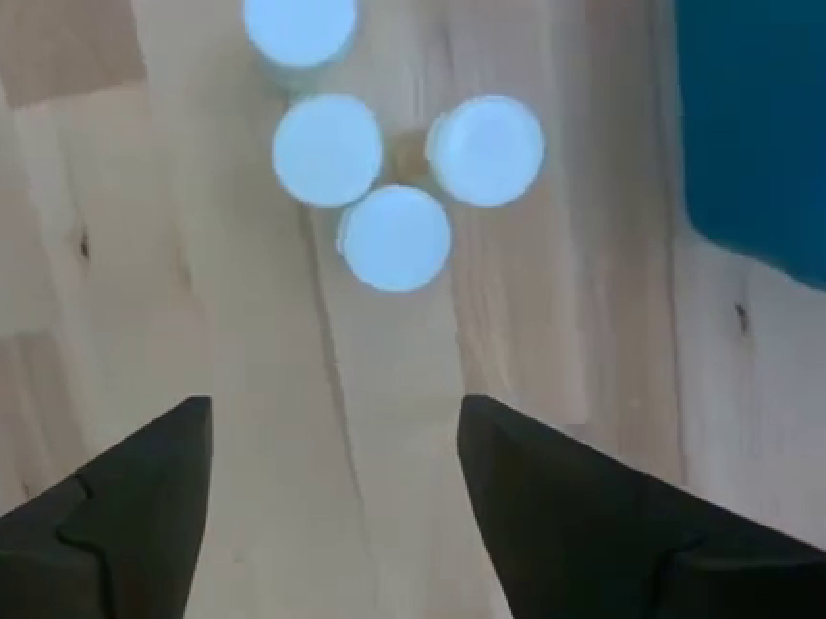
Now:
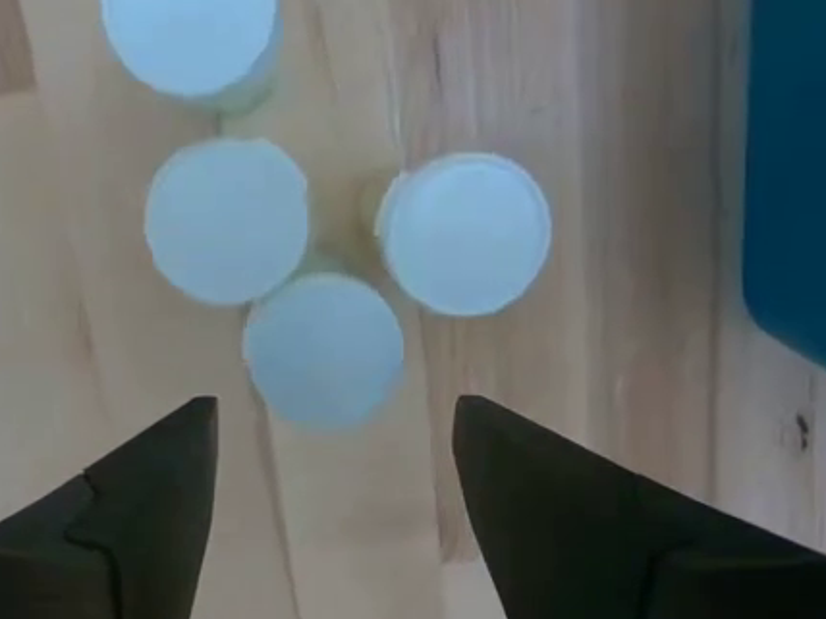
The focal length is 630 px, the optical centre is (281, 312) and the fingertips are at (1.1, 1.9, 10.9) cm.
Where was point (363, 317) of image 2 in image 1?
[422, 214]
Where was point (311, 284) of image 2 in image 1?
[387, 189]
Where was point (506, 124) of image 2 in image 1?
[501, 87]
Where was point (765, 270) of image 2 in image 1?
[702, 190]
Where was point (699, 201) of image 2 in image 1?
[649, 140]
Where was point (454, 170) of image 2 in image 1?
[479, 107]
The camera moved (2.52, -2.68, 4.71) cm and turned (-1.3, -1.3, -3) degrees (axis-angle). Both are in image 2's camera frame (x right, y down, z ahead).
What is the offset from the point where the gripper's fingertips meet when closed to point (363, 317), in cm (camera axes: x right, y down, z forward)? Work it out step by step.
Match in image 1: (422, 214)
Lens distortion: small
Without the rotation = (422, 214) rotated by (1.3, 1.3, 3) degrees = (443, 207)
Parallax in y = 207 - 317 = -110 px
Pixels from centre = 207 - 312 = -105 px
Depth = (focal length * move down - pixels from centre * move ahead) / parallax = (630 * (-2.68) - (-105) * 4.71) / (-110) = (-1688.4 - (-494.55)) / (-110) = -1193.85 / (-110) = 10.9 cm
Right of the camera = (x - centre x) * depth / focal length = (363 - 281) * 10.9 / 630 = 1.4 cm
Down from the camera = (y - centre y) * depth / focal length = (317 - 312) * 10.9 / 630 = 0.1 cm
Offset = (right, down, depth) - fingertips = (1.4, 0.1, 10.9) - (1.1, 1.9, 10.9) = (0.3, -1.8, 0.0) cm
Is that point where the fingertips would close? maybe
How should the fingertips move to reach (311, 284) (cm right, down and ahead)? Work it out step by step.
Match in image 1: (387, 189)
Lens distortion: small
Without the rotation = (387, 189) rotated by (1.3, 1.3, 3) degrees = (409, 180)
Parallax in y = 180 - 284 = -104 px
Pixels from centre = 180 - 312 = -132 px
Depth = (focal length * move down - pixels from centre * move ahead) / parallax = (630 * (-2.68) - (-132) * 4.71) / (-104) = (-1688.4 - (-621.72)) / (-104) = -1066.68 / (-104) = 10.3 cm
Right of the camera = (x - centre x) * depth / focal length = (311 - 281) * 10.3 / 630 = 0.5 cm
Down from the camera = (y - centre y) * depth / focal length = (284 - 312) * 10.3 / 630 = -0.5 cm
Offset = (right, down, depth) - fingertips = (0.5, -0.5, 10.3) - (1.1, 1.9, 10.9) = (-0.6, -2.4, -0.6) cm
Is that point where the fingertips would close? no
